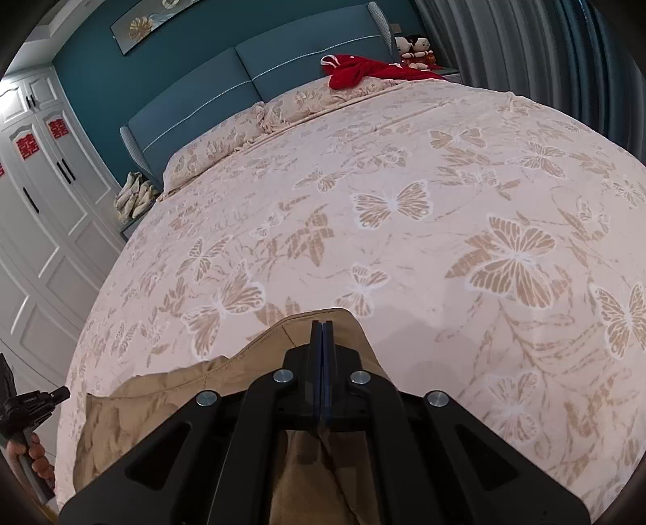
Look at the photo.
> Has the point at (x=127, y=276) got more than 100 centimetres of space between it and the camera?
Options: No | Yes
No
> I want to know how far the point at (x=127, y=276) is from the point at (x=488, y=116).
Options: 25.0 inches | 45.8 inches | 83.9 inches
45.8 inches
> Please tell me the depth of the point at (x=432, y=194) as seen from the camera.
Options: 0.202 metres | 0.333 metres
0.333 metres
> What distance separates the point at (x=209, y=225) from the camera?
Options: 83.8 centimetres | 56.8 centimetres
56.8 centimetres
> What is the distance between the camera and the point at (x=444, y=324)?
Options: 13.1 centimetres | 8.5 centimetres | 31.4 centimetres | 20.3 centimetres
20.3 centimetres
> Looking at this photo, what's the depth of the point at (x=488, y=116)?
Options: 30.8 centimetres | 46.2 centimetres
46.2 centimetres
